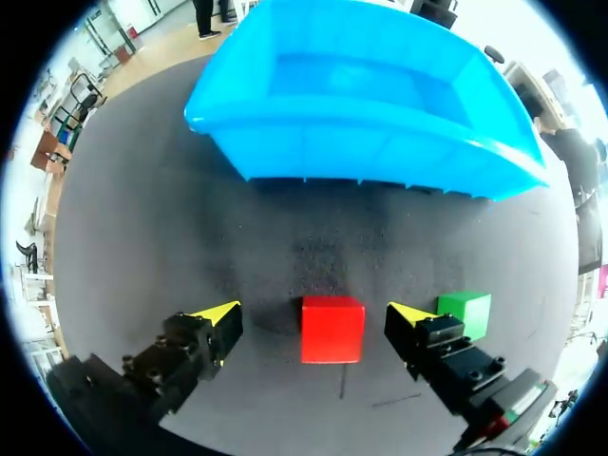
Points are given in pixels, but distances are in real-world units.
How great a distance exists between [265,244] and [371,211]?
0.226 ft

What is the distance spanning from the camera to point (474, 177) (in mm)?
90

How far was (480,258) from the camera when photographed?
0.12 metres

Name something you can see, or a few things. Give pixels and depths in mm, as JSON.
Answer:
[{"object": "blue box", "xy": [362, 142], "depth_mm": 75}, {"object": "red cube", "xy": [332, 328], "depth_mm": 84}, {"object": "green cube", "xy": [465, 313], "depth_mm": 86}]

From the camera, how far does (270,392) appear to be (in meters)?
0.10

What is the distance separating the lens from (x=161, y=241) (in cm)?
11.4

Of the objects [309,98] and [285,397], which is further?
[285,397]

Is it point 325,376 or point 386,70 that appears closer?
point 325,376

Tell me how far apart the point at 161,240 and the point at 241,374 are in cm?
11.0

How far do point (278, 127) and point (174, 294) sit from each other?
0.13 m

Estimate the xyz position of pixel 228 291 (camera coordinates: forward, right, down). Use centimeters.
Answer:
(11.3, -5.3, 3.7)

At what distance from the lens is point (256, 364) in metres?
0.10

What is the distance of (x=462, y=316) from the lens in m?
0.09

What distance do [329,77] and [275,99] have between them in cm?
12.7

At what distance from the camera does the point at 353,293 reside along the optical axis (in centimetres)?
11.4

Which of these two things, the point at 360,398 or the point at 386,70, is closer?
the point at 360,398

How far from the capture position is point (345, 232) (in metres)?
0.12

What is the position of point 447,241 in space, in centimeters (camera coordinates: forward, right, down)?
(12.1, 9.7, 0.7)
